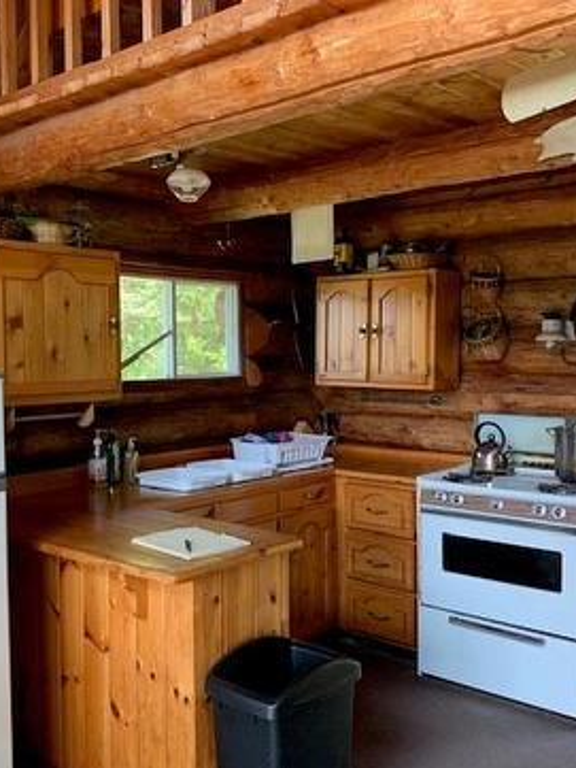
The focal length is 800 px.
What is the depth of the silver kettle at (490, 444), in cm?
381.1
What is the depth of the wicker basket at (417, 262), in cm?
410.5
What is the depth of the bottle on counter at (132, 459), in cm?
365.2
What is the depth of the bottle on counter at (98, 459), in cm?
357.6
